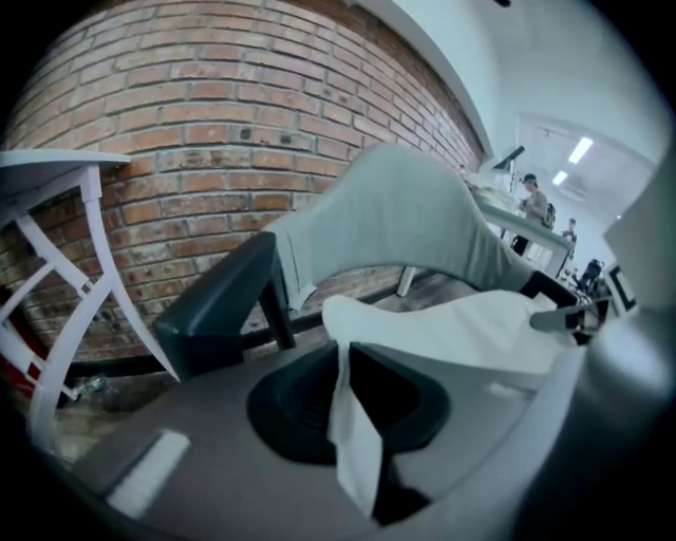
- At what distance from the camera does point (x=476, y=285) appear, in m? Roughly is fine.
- 0.31 m
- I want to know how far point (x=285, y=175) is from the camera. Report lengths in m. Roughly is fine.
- 0.41 m
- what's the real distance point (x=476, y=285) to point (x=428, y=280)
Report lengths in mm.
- 1229 mm
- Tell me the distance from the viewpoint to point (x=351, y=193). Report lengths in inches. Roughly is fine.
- 10 in
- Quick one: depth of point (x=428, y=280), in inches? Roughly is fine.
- 56 in
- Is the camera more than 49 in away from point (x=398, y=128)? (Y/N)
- N
